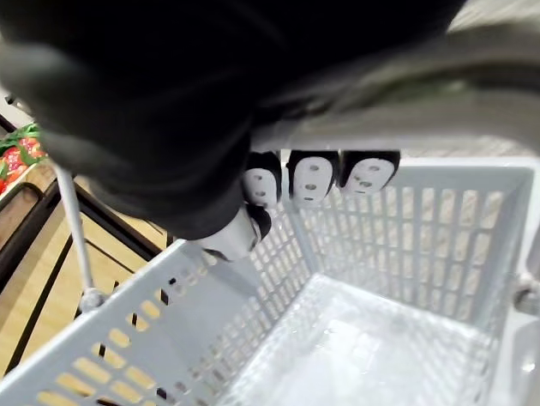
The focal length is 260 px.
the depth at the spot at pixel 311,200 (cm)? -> 10.5cm
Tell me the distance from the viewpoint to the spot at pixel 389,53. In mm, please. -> 51mm
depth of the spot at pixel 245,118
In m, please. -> 0.064m
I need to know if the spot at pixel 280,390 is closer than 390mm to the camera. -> yes
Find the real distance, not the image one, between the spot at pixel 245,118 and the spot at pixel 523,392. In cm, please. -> 12.6cm
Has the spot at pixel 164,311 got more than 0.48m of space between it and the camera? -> no
